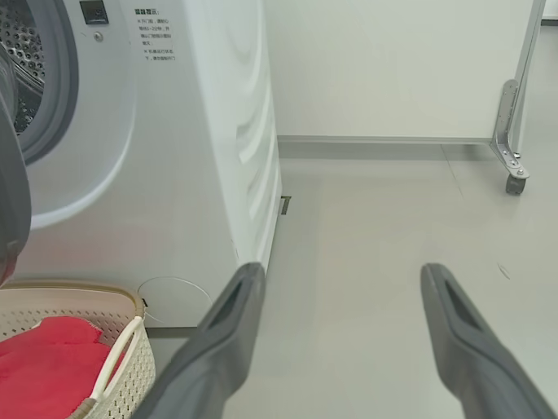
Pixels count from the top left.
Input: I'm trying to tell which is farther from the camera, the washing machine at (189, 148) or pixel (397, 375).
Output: Pixel (397, 375)
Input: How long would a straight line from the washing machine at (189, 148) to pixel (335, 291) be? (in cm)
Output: 37.4 centimeters
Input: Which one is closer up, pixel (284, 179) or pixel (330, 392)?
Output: Pixel (330, 392)
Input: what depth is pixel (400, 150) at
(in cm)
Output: 113.8 centimeters
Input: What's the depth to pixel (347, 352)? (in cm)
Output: 57.4 centimeters
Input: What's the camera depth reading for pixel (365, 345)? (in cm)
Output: 58.5 centimeters
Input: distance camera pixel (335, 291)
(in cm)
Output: 68.6 centimeters
